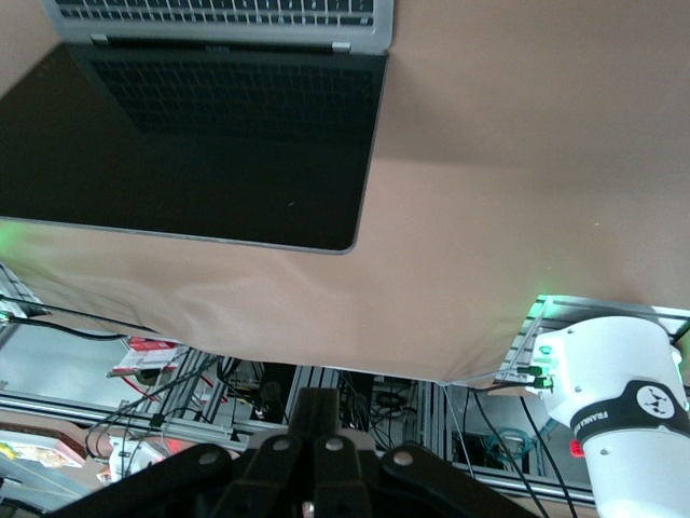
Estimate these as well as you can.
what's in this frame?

An open laptop with a dark screen lies on a tan work surface, with a black gripper at the bottom edge, part of a white robot arm on the right, and metal framing and cables below.

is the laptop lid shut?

No, the laptop is open.

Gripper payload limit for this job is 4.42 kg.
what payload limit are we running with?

The payload limit is 4.42 kg.

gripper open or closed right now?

It looks open, fingers spread apart.

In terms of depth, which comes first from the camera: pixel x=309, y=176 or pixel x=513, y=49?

Pixel x=309, y=176.

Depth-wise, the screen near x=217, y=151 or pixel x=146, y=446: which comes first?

The screen near x=217, y=151.

